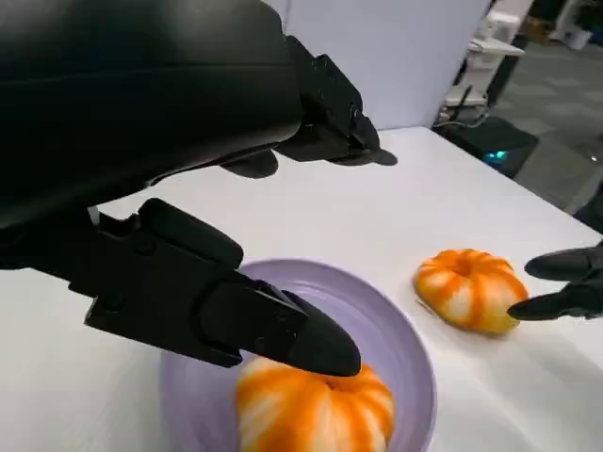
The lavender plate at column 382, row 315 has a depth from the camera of 12.5 in.
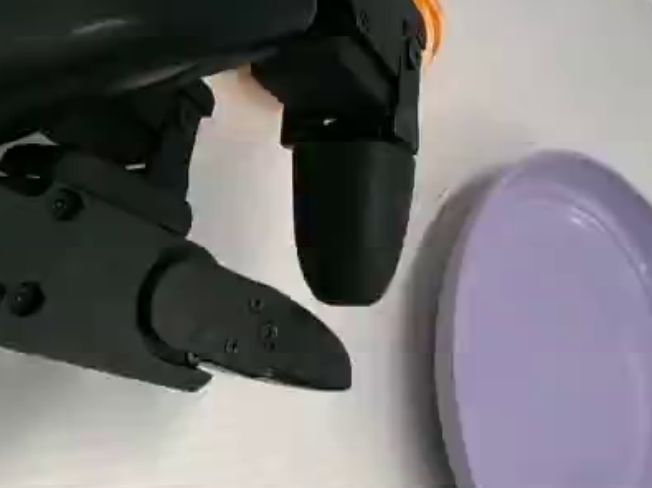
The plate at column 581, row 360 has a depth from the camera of 11.6 in.
